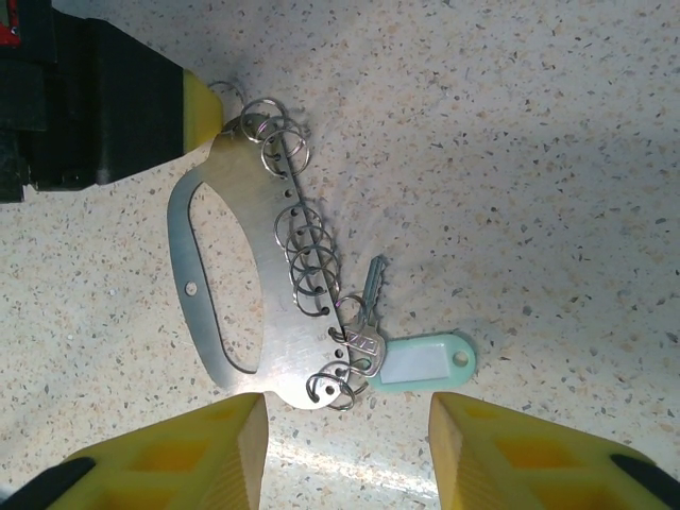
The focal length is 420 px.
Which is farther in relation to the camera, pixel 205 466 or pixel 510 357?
pixel 510 357

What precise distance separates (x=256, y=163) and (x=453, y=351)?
13.3 cm

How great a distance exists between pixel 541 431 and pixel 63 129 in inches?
6.76

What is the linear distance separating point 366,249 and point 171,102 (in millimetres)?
104

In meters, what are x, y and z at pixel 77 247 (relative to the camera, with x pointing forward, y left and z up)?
(0.250, 0.161, 0.007)

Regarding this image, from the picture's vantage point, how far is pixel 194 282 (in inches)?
8.69

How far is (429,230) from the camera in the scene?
0.602ft

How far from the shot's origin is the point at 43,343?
25.3 cm

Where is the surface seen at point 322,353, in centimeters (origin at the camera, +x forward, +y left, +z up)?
(19.4, 0.9, -4.4)

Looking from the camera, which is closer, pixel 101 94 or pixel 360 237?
pixel 101 94

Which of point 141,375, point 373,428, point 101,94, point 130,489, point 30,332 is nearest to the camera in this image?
point 130,489

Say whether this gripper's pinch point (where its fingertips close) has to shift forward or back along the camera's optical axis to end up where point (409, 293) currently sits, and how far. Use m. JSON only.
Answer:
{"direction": "forward", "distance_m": 0.091}

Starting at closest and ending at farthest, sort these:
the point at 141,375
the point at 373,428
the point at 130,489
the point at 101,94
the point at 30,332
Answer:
the point at 130,489, the point at 101,94, the point at 373,428, the point at 141,375, the point at 30,332

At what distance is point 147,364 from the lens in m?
0.226

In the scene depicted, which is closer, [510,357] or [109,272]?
[510,357]

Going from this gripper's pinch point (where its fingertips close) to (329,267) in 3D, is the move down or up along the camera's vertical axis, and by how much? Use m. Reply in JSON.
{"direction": "up", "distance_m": 0.031}

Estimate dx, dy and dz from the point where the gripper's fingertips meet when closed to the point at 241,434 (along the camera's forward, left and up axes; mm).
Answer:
(-19, 19, 3)

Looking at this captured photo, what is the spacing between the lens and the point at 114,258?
0.240 meters

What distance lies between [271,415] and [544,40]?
0.208 m

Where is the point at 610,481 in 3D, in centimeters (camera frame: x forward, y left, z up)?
(5.7, -3.7, -3.1)

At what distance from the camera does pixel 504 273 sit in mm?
172

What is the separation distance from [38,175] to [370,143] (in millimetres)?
132

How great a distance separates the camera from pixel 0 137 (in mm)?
122

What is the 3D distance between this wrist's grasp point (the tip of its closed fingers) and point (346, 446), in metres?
0.106

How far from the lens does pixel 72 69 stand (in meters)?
0.147

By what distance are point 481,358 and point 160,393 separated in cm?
16.6

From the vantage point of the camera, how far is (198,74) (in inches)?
9.12
